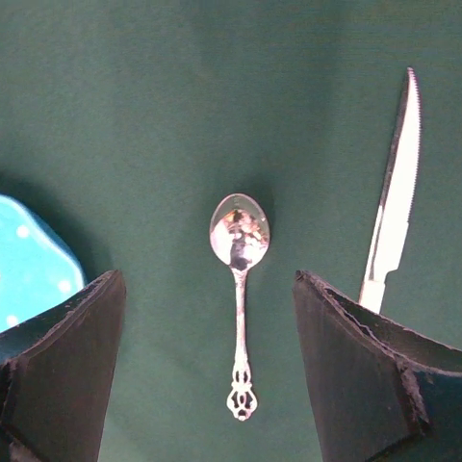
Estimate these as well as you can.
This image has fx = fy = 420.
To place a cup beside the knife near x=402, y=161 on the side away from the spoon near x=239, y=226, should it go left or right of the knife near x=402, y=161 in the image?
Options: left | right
right
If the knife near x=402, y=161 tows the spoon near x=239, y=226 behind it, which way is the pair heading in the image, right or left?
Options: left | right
right
